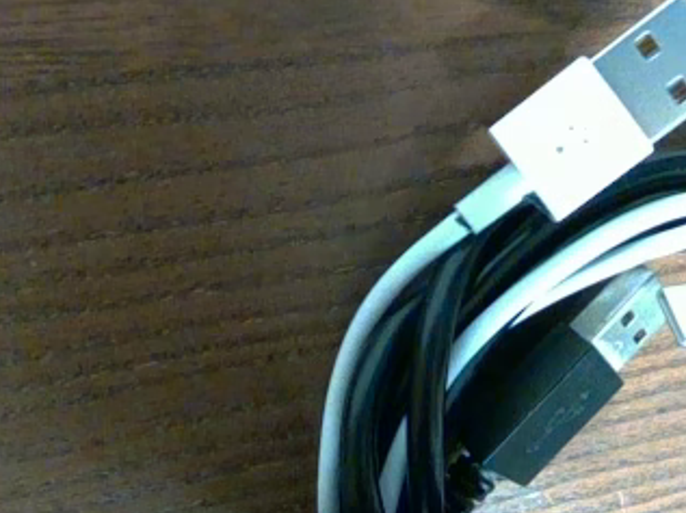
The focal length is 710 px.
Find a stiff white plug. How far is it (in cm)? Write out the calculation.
Location: (619, 102)
Edges: (581, 58), (652, 151)
Size in pixels = sqrt((652 - 581)^2 + (151 - 58)^2) = 117 px
Real size: about 1.3 cm
Depth = focal length * real size / size in pixels = 710 * 1.3 / 117 = 7.9 cm
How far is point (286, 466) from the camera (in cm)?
9.4
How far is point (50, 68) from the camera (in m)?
0.073
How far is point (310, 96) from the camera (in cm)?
8.3
